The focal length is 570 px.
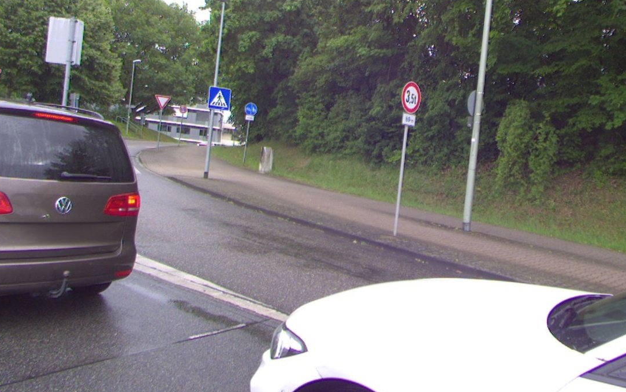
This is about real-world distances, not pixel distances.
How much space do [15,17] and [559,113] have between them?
1971 inches

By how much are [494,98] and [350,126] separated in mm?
7320

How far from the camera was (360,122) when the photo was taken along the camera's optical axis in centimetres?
2304

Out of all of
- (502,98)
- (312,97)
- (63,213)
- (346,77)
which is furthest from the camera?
(312,97)

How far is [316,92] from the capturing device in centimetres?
2894

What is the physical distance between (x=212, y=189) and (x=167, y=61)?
6061cm

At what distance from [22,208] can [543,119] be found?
16637mm

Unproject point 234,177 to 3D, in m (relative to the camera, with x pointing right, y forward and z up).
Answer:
(-2.95, 22.39, 0.72)

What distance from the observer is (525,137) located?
54.2 feet

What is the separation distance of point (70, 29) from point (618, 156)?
121 feet

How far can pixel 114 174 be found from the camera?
4.95 metres

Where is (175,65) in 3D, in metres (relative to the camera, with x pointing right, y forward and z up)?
(-18.49, 79.01, 17.18)

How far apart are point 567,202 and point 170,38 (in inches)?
2595

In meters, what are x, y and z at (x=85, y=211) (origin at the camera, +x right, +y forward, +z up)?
(-1.72, 4.57, -0.10)

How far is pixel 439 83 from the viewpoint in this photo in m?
22.9

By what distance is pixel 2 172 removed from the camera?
4.10 meters

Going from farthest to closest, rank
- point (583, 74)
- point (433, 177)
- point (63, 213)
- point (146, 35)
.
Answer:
point (146, 35) > point (433, 177) > point (583, 74) > point (63, 213)

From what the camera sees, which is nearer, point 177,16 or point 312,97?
point 312,97

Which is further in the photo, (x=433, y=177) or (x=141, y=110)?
(x=141, y=110)

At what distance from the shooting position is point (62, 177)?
5308 millimetres

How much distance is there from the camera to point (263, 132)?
133 feet

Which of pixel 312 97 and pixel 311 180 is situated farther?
pixel 312 97

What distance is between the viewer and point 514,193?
17480 millimetres
